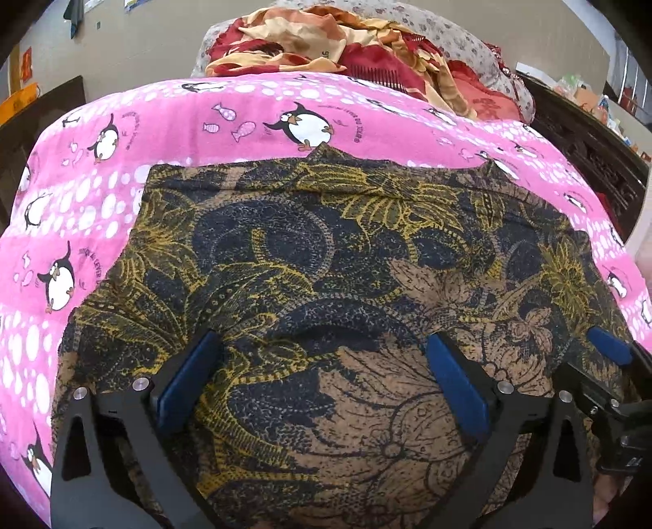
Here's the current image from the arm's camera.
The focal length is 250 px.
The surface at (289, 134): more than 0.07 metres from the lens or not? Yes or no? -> yes
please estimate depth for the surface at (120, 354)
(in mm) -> 75
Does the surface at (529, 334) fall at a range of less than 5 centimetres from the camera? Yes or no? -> no
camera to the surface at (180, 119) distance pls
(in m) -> 0.156
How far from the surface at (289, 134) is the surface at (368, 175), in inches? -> 2.9
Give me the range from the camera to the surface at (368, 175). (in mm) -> 146
